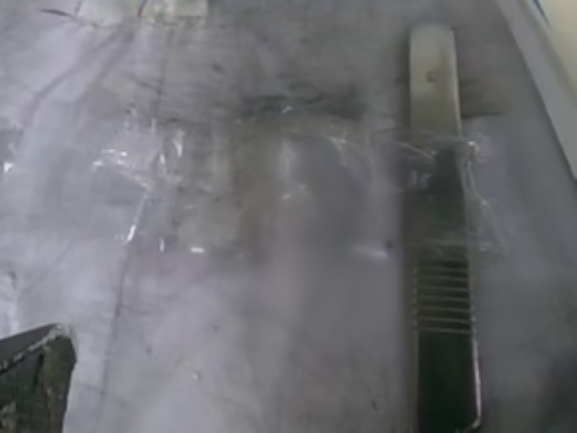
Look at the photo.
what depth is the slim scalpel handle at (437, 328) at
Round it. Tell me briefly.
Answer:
It's 4 inches away.
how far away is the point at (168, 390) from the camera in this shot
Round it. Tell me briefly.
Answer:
Its depth is about 4 inches.
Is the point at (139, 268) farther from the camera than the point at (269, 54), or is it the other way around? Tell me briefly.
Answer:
My answer is the point at (269, 54).
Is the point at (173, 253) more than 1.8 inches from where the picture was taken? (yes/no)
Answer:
yes
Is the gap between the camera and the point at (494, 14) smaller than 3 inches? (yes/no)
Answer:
no
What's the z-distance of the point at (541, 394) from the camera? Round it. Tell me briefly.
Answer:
The depth is 4 inches.
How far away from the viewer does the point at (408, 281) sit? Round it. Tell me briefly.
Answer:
Close to 4 inches.
